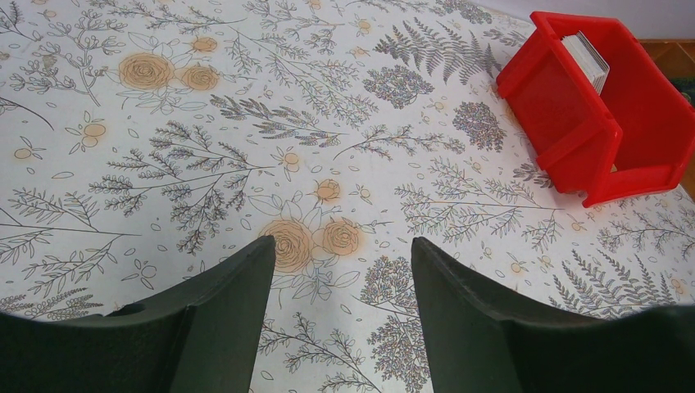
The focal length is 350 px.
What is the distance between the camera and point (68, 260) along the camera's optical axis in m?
0.206

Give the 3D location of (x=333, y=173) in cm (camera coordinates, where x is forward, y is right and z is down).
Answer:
(28.1, -1.2, -2.2)

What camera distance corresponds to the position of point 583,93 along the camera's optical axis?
0.287 metres

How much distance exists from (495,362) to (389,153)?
246 millimetres

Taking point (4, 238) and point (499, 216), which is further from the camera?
point (499, 216)

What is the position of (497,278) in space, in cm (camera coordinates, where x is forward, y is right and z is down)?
(27.6, 11.7, 6.2)

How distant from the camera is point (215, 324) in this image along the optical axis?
0.084 meters

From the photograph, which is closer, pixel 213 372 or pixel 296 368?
pixel 213 372

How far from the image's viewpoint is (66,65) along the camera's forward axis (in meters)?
0.263

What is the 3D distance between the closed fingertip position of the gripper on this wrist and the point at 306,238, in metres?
0.105

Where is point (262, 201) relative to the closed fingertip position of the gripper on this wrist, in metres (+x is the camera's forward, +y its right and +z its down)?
(0.105, -0.060, -0.018)

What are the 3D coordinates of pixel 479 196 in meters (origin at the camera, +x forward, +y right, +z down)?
(0.309, 0.114, -0.004)

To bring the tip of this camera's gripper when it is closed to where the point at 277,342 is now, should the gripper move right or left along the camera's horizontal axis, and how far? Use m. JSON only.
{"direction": "left", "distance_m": 0.042}

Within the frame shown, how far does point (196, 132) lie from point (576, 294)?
33.1 centimetres

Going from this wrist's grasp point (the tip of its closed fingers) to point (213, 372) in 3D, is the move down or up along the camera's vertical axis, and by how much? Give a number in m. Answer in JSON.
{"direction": "down", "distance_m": 0.022}

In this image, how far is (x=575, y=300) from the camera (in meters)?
0.286

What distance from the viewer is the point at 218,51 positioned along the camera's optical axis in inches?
12.10

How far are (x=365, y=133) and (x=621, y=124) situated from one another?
280 millimetres

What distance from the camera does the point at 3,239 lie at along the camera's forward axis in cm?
20.2

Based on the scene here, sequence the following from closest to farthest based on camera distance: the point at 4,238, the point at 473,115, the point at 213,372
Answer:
the point at 213,372
the point at 4,238
the point at 473,115

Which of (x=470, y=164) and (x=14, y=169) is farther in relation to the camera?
(x=470, y=164)

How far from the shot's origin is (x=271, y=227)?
247mm

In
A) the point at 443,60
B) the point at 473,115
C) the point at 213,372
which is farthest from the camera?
the point at 443,60

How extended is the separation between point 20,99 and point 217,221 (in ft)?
0.532

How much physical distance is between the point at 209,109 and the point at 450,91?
0.234 meters

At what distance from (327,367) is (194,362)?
0.159 metres

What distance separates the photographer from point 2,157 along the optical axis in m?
0.222
